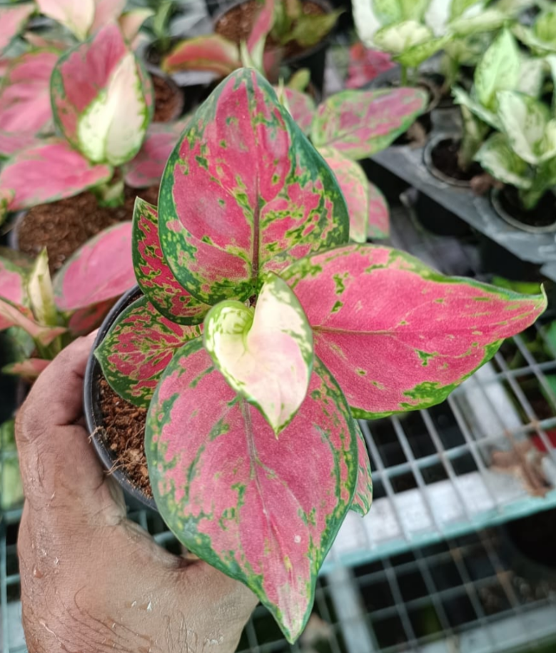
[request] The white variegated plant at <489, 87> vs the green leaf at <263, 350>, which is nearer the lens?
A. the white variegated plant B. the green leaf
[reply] B.
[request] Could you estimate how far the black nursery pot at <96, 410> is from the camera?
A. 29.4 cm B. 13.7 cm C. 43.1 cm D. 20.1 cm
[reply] C.
